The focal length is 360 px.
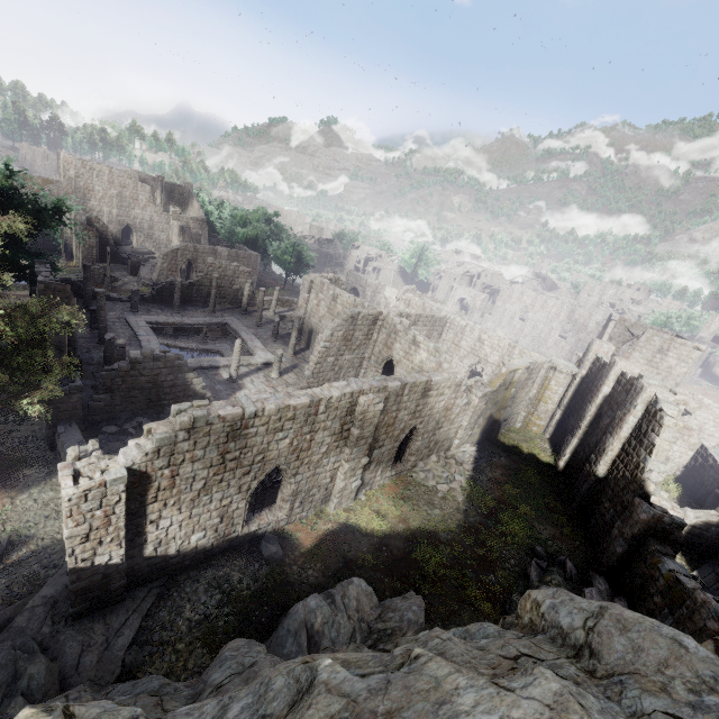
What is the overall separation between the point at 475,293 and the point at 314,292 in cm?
5152

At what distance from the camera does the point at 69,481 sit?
9008 millimetres

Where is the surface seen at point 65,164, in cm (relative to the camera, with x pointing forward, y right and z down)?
(5000, -4086, -2711)

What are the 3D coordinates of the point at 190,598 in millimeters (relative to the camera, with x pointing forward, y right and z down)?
(12281, -5776, 8156)

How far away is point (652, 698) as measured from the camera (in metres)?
4.32

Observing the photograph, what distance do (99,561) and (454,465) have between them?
1759 cm

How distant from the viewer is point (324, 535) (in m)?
15.8

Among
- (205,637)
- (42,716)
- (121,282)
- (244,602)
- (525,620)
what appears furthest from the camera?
(121,282)

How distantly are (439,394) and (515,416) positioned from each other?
13.3 m

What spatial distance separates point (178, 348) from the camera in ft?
94.7

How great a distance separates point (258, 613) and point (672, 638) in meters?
11.6

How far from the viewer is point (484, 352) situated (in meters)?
32.2

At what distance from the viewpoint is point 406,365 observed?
87.2 feet

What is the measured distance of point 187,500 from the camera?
1158 centimetres

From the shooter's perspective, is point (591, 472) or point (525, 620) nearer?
point (525, 620)

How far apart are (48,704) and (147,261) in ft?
202

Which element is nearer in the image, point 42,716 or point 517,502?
point 42,716

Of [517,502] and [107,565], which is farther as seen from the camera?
[517,502]

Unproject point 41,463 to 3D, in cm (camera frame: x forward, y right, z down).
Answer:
(1638, -1451, 473)

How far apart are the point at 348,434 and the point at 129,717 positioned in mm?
12419

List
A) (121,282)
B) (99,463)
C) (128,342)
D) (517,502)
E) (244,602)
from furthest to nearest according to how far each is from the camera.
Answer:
(121,282)
(128,342)
(517,502)
(244,602)
(99,463)

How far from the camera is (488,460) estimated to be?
24094 millimetres

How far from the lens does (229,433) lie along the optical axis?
37.6 feet
